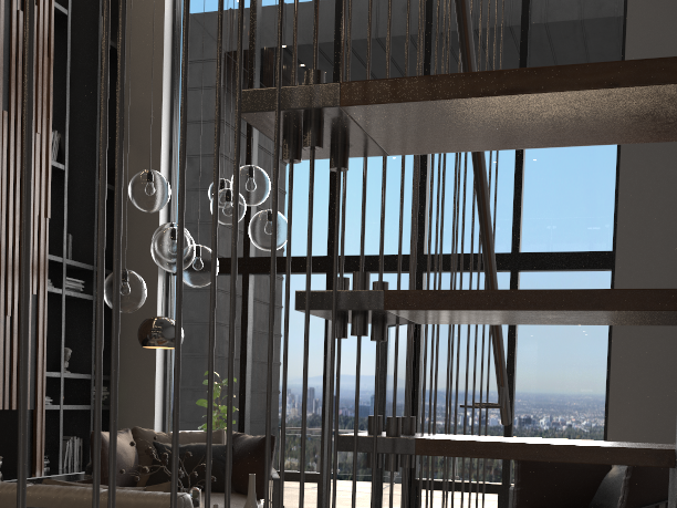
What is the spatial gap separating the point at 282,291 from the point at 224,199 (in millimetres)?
4366

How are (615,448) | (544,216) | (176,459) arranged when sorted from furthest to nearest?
(544,216) → (615,448) → (176,459)

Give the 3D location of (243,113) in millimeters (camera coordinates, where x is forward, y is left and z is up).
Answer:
(1266, 119, 171)

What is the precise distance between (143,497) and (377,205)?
6.16 meters

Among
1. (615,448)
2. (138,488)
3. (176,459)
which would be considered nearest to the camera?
(176,459)

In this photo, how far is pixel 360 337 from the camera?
58.4 inches

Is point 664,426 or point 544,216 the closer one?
point 664,426

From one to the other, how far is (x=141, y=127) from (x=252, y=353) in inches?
97.0

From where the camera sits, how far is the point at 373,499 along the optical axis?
155cm

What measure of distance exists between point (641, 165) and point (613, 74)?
7589 mm

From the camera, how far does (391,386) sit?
31.0ft

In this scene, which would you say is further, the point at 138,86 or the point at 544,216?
the point at 138,86

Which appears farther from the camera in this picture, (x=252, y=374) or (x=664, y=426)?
(x=252, y=374)

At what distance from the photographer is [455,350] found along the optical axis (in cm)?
886

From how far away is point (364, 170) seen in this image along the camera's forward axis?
152 cm

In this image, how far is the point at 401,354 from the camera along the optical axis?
9268mm

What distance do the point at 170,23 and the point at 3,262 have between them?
11.3ft

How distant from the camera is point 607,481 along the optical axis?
674cm

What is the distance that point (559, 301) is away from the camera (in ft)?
4.42

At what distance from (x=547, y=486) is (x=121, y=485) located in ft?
10.5

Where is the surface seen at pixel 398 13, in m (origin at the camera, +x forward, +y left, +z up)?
(9.52, -0.55, 2.15)

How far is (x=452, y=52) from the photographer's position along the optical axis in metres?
9.30

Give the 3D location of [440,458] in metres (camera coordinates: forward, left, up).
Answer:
(8.75, -0.95, -1.86)
